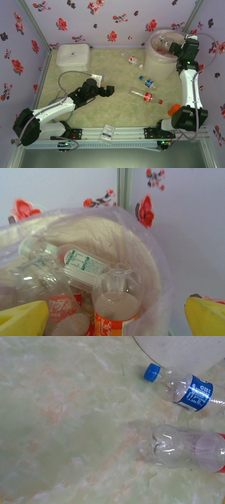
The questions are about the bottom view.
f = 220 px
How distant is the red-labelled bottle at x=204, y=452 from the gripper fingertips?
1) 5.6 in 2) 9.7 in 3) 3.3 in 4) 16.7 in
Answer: 2
